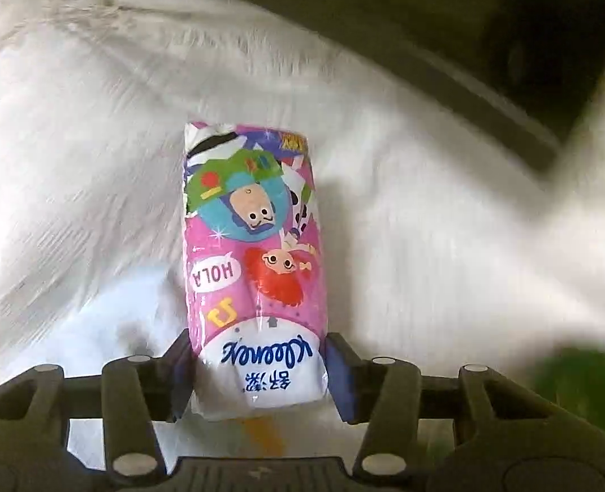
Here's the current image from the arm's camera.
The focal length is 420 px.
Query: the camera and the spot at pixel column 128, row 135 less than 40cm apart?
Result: Yes.
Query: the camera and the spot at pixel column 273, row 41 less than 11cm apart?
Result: No.
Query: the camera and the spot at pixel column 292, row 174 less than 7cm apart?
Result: No.
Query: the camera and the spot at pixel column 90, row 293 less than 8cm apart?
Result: No.
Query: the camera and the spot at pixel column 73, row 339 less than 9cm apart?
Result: No.
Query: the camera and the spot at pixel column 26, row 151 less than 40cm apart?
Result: Yes.
